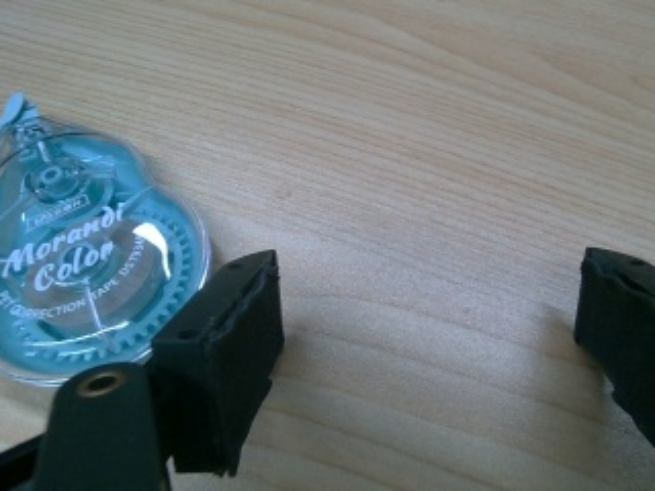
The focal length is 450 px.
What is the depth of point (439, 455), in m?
0.095
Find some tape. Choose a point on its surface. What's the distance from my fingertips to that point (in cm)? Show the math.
Where the fingertips would meet: pixel (425, 271), depth ≈ 11.2 cm
Tape: pixel (70, 277), depth ≈ 9.6 cm
Forward = object depth - fingertip depth = 9.6 - 11.2 = -1.6 cm
Right of the fingertips ≈ -7.8 cm
Down from the fingertips ≈ 0.0 cm
Total distance = √(forward² + right² + down²) = √((-1.6)² + (-7.8)² + 0.0²) = 8.0 cm
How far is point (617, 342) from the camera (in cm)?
7.8
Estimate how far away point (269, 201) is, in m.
0.127
